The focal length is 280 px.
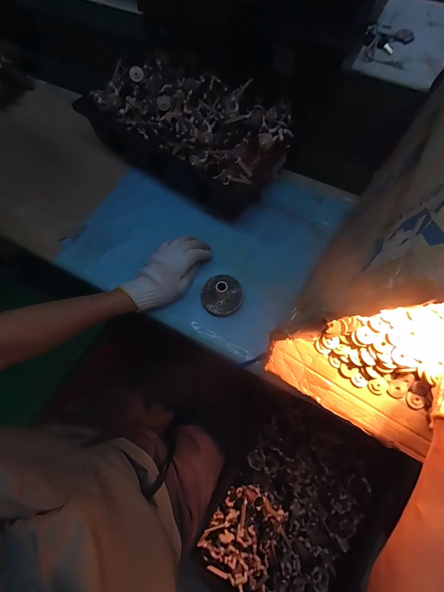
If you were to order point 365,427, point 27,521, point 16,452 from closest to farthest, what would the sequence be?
point 27,521, point 16,452, point 365,427

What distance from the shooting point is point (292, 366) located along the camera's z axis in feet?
1.51

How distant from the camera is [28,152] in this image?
671mm

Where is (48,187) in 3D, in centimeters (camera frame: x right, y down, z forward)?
(-40.7, -25.4, 64.8)

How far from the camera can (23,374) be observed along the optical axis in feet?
2.09

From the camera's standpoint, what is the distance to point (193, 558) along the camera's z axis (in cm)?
56.7

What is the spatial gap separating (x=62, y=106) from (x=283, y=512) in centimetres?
107.8

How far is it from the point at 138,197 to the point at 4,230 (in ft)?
0.96

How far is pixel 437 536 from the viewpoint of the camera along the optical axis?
252 millimetres

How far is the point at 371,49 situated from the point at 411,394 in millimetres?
905

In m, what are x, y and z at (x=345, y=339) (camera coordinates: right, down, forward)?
(0.205, 0.072, 0.458)

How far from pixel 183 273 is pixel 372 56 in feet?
2.70

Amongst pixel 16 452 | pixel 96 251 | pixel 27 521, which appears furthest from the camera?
pixel 96 251

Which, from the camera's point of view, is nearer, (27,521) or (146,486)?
(27,521)

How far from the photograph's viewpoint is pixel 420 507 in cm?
27.7

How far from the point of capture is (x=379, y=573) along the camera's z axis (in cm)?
26.3

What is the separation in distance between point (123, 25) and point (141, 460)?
4.172 feet

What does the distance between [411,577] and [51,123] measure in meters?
0.99

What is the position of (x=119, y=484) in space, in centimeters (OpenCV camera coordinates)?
(-15.0, 27.5, 40.3)

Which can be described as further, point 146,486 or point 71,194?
point 71,194

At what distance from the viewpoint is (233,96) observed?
529 millimetres

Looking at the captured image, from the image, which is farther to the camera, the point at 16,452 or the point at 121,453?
the point at 121,453

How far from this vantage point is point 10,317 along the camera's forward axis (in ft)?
1.28
